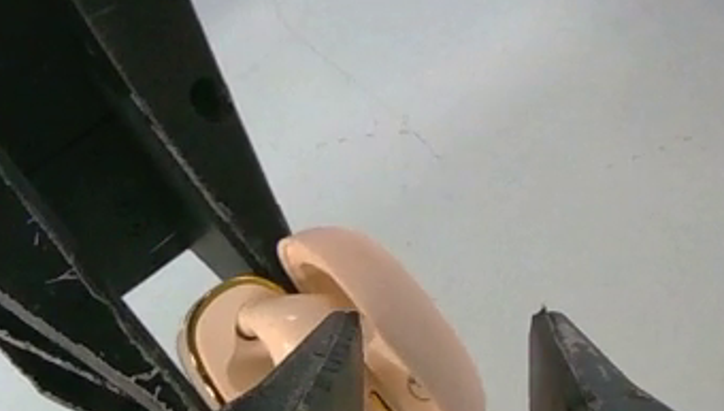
From where the camera stands, is the spot at 673,380 or the spot at 109,11 closer? Answer in JSON. -> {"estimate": "spot at 109,11"}
I'd like the distance from the camera to the spot at 13,241. Use inches. Answer in JSON. -> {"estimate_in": 6.7}
When you look at this photo, can you tell me which of the two, the spot at 603,37 or the spot at 118,118, is positioned farther away from the camera that took it? Answer in JSON. -> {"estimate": "spot at 603,37"}
